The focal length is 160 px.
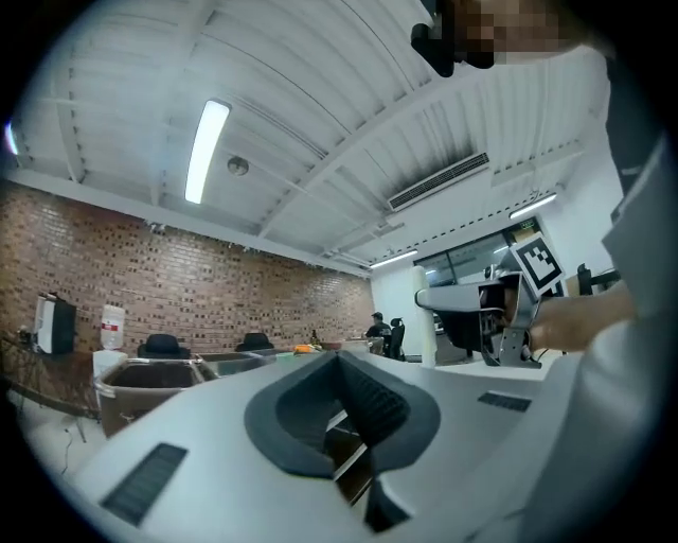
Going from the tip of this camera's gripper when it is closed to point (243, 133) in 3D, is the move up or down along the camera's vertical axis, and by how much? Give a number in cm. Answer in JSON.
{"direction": "up", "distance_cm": 208.7}

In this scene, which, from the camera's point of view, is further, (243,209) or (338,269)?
(338,269)

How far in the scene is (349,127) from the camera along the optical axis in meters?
2.042

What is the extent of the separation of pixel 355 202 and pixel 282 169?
1.774m

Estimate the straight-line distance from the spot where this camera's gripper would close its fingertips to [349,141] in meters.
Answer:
2.890

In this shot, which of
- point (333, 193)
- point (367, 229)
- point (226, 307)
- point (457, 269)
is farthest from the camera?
point (457, 269)

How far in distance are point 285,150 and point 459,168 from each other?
3.332 meters

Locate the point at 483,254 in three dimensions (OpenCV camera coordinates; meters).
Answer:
(5.597, -0.599, 5.049)

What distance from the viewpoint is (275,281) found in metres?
3.631

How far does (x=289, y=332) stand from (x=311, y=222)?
2713mm

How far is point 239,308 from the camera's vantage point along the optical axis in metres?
2.763

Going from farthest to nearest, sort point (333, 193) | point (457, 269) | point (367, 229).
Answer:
point (457, 269), point (367, 229), point (333, 193)

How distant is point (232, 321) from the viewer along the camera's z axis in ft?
8.397

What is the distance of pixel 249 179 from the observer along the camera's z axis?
8.246 ft

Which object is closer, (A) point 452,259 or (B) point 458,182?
(B) point 458,182

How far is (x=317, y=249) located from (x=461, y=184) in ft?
14.150

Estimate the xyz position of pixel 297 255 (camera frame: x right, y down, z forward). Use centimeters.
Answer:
(-124.1, -40.4, 443.5)

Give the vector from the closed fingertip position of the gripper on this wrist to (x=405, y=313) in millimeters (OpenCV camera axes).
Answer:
(2473, 1654, 5707)

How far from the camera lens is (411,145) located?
7.739 ft

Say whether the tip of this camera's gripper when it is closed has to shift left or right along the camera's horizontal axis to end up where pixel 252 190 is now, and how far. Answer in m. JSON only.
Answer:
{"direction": "left", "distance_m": 1.753}

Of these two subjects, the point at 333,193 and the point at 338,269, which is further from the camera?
the point at 338,269

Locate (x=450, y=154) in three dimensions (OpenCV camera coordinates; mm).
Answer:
(2257, -2366, 2485)

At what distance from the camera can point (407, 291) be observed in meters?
5.984

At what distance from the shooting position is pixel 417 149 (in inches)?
95.08

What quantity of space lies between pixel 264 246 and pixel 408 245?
507.6cm

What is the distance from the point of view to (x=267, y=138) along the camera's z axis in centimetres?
195.1

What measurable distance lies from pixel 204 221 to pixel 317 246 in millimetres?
3159
